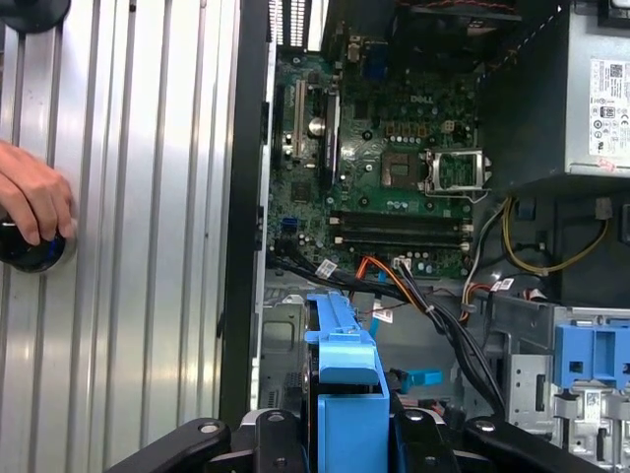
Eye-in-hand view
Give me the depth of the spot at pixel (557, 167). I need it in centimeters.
Looks like 31.3cm.
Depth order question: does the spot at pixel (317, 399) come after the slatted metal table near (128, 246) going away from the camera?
no
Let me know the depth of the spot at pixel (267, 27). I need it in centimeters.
I'd estimate 27.8cm.
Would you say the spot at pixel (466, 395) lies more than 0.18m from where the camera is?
yes
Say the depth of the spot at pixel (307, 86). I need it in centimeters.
The spot at pixel (307, 86) sits about 43.4cm away.
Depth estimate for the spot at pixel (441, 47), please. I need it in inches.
Around 13.9in.
